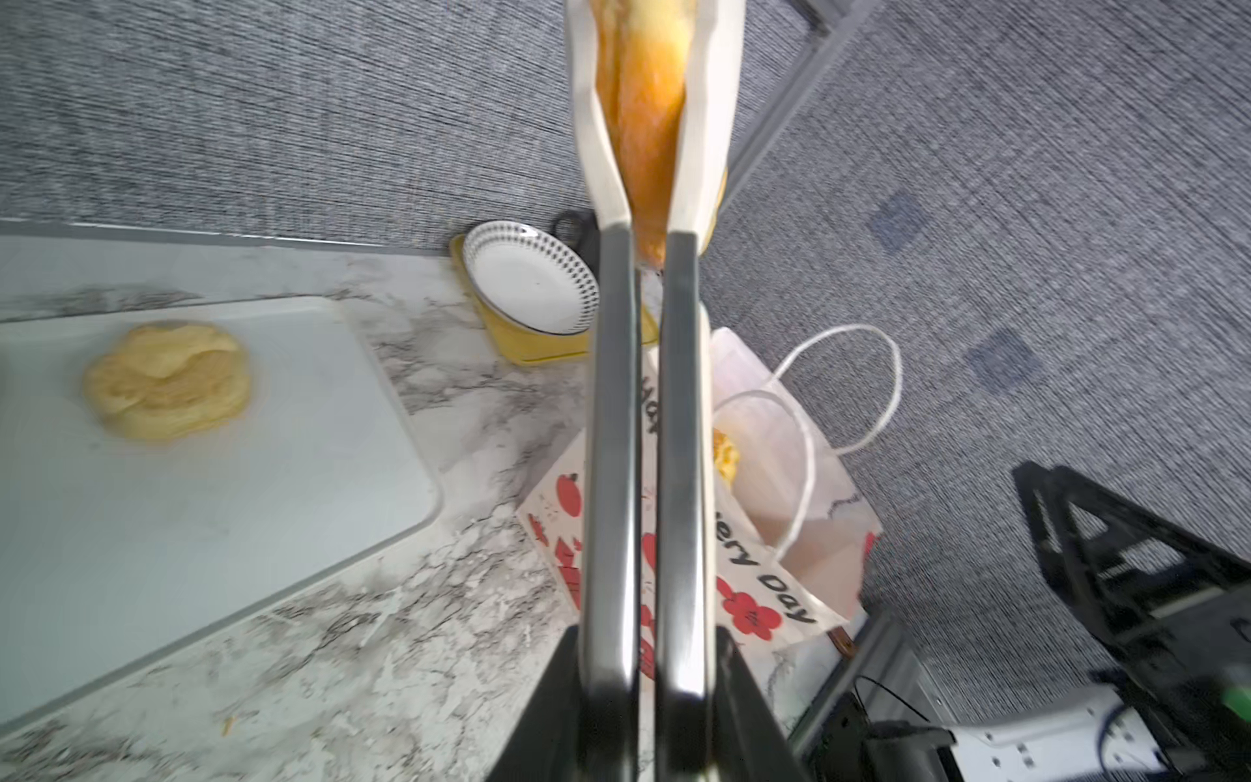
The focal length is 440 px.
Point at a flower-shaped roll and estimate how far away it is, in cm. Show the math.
Location: (169, 378)
Endpoints: (163, 325), (172, 441)
Span in the image = √((172 − 163)² + (441 − 325)²) = 116 px
Real span ≈ 8.9 cm
Depth = focal length × real span ÷ span in the image = 440 × 8.9 ÷ 116 = 33.8 cm
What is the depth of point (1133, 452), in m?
0.51
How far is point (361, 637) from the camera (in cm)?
34.5
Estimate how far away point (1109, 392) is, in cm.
52.0
